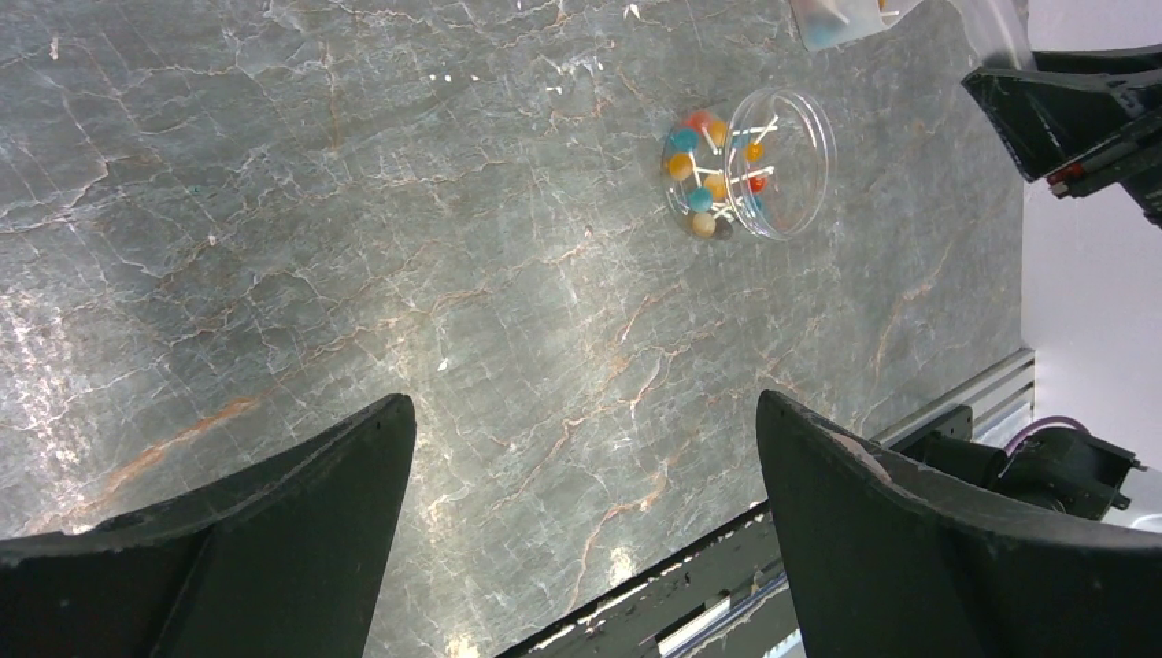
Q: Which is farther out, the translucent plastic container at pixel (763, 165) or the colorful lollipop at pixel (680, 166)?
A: The translucent plastic container
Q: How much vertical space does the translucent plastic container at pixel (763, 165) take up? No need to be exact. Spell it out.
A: Eighteen millimetres
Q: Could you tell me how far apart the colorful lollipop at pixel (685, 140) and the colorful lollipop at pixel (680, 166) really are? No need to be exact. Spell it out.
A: Fifteen millimetres
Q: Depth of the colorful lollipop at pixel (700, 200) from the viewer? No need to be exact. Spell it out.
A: Three hundred fifty-three millimetres
